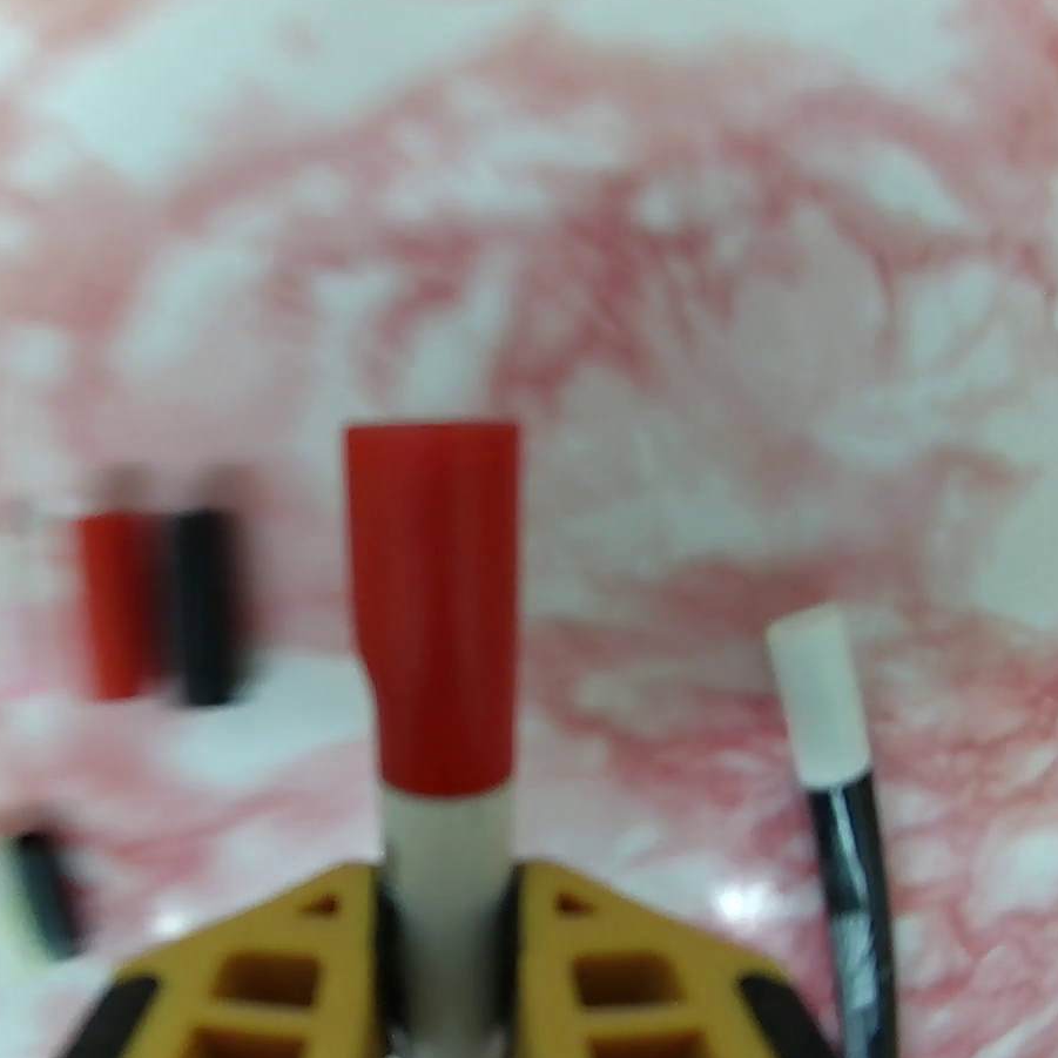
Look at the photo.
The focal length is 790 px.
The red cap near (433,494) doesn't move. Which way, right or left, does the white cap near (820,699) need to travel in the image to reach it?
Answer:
left
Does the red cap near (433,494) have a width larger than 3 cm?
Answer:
no
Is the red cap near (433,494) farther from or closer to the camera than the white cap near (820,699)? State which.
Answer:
closer
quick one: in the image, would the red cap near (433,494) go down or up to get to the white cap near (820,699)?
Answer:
down
